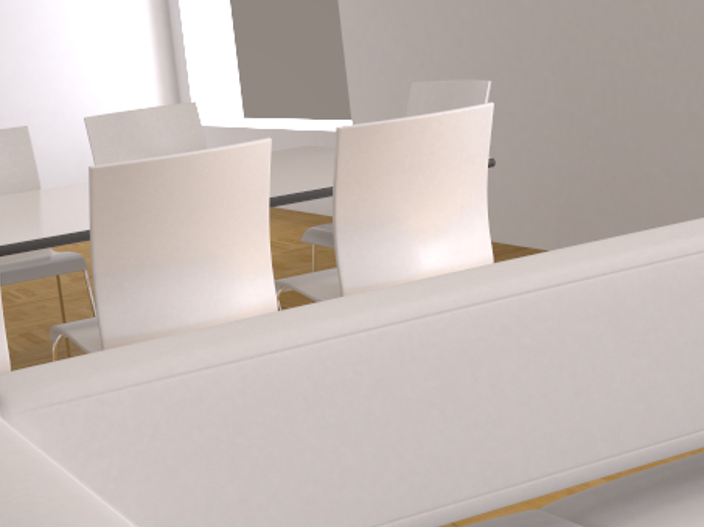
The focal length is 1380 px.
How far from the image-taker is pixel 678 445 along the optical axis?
1834mm

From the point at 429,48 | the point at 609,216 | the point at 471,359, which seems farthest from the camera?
the point at 429,48

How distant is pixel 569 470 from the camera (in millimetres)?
1752

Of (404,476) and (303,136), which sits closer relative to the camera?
(404,476)

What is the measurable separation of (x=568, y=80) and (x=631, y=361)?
451 cm

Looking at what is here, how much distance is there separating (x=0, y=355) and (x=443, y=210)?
4.05 feet

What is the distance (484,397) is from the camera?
1696 mm

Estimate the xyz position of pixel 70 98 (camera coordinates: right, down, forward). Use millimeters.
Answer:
(-2007, -1171, 9670)

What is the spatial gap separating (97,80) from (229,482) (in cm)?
853

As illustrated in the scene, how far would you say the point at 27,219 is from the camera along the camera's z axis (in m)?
3.94

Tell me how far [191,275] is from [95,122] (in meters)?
2.06

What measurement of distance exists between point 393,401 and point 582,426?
264mm

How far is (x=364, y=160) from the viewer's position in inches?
138

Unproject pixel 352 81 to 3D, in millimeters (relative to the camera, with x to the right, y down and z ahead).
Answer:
(2, -1032, 7815)

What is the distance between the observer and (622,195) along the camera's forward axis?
19.7ft

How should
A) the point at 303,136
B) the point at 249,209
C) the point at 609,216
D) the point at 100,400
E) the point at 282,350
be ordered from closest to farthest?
1. the point at 100,400
2. the point at 282,350
3. the point at 249,209
4. the point at 609,216
5. the point at 303,136

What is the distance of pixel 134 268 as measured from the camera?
10.8ft

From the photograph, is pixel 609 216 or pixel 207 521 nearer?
pixel 207 521

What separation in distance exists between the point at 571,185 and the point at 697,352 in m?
4.50

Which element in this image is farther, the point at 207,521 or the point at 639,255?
the point at 639,255

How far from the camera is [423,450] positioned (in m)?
1.65

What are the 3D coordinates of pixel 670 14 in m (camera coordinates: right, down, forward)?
(1.25, -0.99, 5.54)

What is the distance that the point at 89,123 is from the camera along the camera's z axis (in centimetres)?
523
